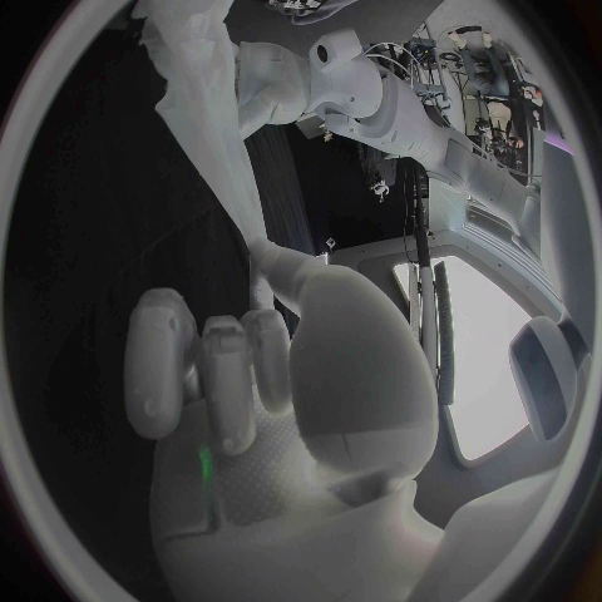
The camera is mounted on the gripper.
sensor-to-surface at column 287, row 168 distance: 5.6 feet
the surface at column 322, row 192 depth from viewpoint: 7.2 feet
depth to the surface at column 433, row 348: 1.2 feet
straight-line distance the surface at column 322, row 215 to the surface at column 322, row 192: 0.9 feet
